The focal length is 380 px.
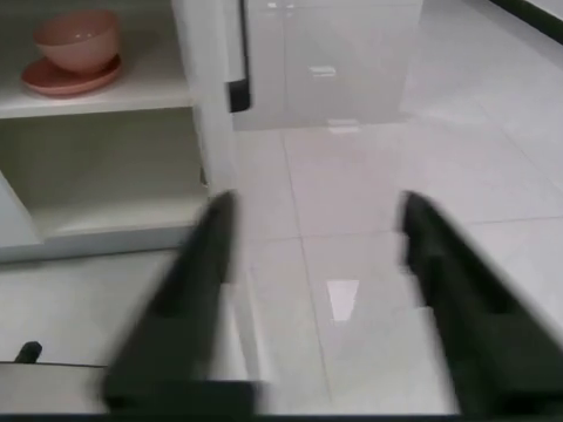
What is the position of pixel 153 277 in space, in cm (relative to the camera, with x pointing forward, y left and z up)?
(90.5, 29.9, -15.5)

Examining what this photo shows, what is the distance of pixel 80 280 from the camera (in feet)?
2.961

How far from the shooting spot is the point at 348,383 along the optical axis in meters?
0.718

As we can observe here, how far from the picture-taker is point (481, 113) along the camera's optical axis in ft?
4.383

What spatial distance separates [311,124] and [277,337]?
823 mm

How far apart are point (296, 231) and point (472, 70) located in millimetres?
1118

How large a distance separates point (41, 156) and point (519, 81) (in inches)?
65.72

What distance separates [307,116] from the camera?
1.379 metres

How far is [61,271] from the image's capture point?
0.923 meters

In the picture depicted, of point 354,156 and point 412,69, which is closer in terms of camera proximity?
point 354,156

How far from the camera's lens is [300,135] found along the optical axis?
1272 millimetres

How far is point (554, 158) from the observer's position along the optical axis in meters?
1.160

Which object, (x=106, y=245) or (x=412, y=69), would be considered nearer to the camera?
(x=106, y=245)

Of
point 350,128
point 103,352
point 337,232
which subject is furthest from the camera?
point 350,128

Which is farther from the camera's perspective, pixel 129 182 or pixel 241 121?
pixel 241 121

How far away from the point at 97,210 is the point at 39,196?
0.161 meters

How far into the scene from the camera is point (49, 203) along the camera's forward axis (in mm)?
910

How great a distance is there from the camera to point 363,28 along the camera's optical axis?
46.44 inches

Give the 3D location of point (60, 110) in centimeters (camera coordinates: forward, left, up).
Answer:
(66.3, 37.6, 17.1)

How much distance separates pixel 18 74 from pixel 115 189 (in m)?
0.300

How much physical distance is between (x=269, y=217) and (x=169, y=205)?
265 mm

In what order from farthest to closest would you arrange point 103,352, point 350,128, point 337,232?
point 350,128 → point 337,232 → point 103,352

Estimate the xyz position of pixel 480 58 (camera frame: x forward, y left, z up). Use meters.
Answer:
(1.613, -0.850, 0.655)
